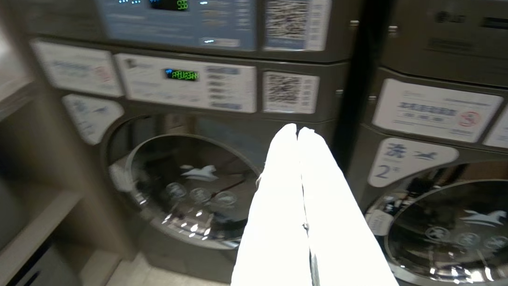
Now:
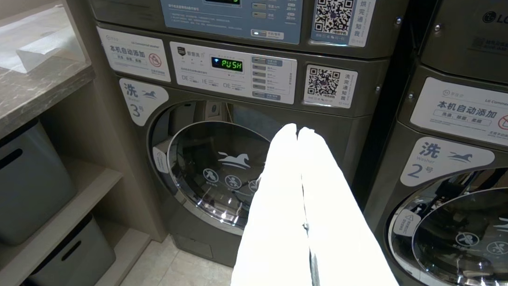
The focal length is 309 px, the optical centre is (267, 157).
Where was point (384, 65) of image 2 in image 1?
[345, 68]
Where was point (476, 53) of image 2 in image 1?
[433, 53]
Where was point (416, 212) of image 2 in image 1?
[387, 211]
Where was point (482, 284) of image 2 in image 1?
[453, 274]
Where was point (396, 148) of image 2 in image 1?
[363, 150]
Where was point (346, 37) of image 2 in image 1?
[303, 41]
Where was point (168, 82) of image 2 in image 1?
[119, 96]
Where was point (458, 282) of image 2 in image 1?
[431, 274]
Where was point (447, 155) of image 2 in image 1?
[412, 154]
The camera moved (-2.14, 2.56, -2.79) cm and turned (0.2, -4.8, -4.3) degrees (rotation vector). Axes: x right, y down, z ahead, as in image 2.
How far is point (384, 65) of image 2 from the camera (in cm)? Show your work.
In image 1: (345, 68)
Lens distortion: small
With the camera's turn undone = (345, 68) rotated by (-0.2, 4.8, 4.3) degrees = (380, 74)
Shift in y = 74 - 65 = 9 px, too small to triangulate
Depth ≈ 58.4 cm
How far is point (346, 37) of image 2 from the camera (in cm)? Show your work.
In image 1: (303, 41)
Lens distortion: small
With the camera's turn undone = (303, 41) rotated by (-0.2, 4.8, 4.3) degrees = (338, 45)
Shift in x = 338 - 346 = -8 px, too small to triangulate
Depth ≈ 54.9 cm
